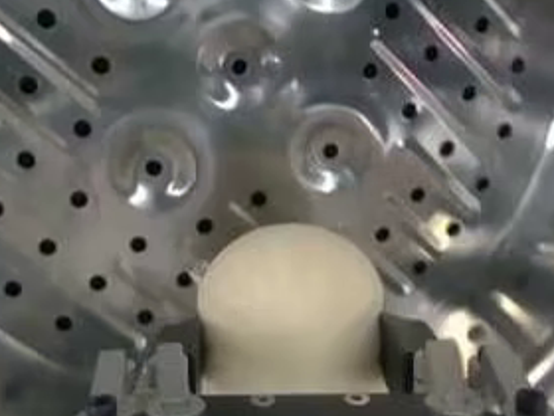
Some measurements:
The depth of the point at <460, 8> is 10 in.
Taking depth into account, the point at <355, 16> and the point at <101, 256> are 6 in apart.
The range from the camera to the point at <101, 256> is 10 in.
The distance from the point at <458, 294> to the point at <460, 8> is 5 in.
The depth of the point at <321, 40> is 10 in.
In this image, the depth of the point at <355, 16> is roughly 10 in.
The point at <240, 109> sits 10 in from the camera.
Seen from the camera, the point at <157, 313> lies at a depth of 11 in.
